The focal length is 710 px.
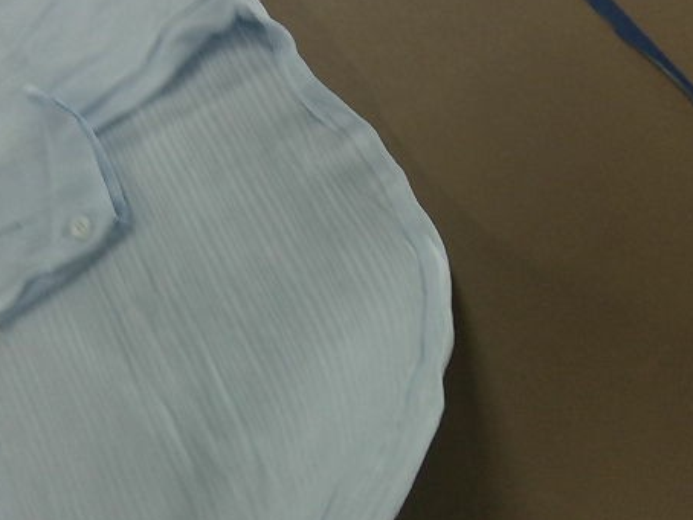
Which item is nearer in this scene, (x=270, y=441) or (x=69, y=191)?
(x=270, y=441)

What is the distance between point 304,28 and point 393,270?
0.466ft

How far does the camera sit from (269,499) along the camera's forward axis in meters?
0.33

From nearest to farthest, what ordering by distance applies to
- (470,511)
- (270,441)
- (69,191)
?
(470,511), (270,441), (69,191)

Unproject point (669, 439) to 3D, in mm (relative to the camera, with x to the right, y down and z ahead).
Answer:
(136, 76, 309)

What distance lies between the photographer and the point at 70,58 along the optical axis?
0.40m

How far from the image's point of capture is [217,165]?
14.67 inches

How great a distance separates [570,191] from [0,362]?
1.012 ft

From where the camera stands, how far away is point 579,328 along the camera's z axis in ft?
1.06

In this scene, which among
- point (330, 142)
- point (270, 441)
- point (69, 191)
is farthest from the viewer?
point (69, 191)

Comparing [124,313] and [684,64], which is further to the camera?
[124,313]

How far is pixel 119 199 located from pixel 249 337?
0.357 ft

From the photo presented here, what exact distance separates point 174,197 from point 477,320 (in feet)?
0.56

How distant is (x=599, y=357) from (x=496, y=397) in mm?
48

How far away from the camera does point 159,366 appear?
1.171ft

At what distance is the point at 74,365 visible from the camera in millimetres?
367

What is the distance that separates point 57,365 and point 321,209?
0.535 ft

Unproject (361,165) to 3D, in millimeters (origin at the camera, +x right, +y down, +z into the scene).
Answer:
(7, -48, 357)

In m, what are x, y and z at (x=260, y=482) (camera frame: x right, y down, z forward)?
(-0.041, 0.105, 0.336)

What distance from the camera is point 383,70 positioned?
364 millimetres

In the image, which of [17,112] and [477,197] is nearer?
[477,197]

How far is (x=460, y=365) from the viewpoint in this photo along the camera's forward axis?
0.33 m

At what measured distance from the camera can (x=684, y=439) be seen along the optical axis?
308 millimetres
